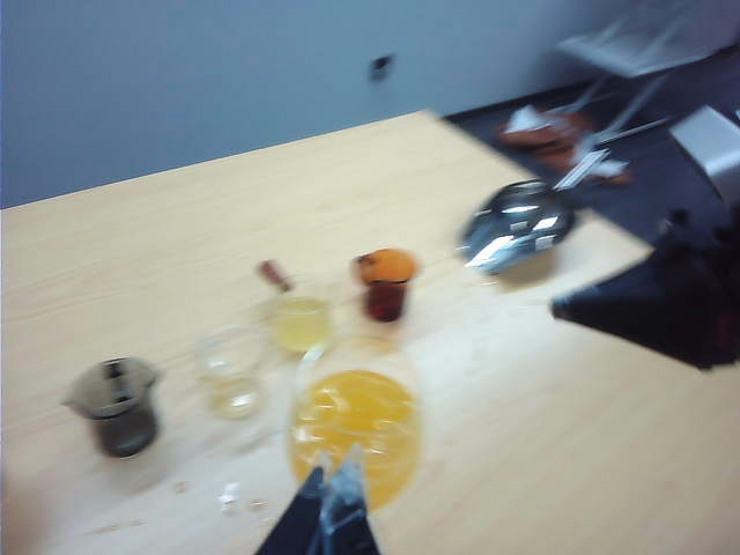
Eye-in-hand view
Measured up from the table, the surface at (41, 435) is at 0.0 centimeters.
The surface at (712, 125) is 32.1 centimeters above the table.
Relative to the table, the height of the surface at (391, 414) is 16.6 centimeters.
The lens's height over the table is 41.5 centimeters.
